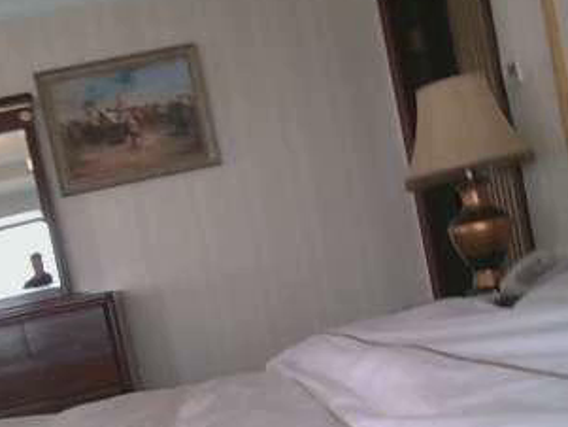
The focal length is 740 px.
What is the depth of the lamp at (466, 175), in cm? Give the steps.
True span ≈ 57.3 cm
Edge pixels: (457, 251), (479, 75)
Span in pixels = √((479 - 457)² + (251 - 75)²) = 177 px
Distance = focal length · true span / span in pixels = 740 · 57.3 / 177 = 239.6 cm
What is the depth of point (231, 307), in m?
3.67
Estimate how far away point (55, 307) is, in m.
3.12
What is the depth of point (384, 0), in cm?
347.8
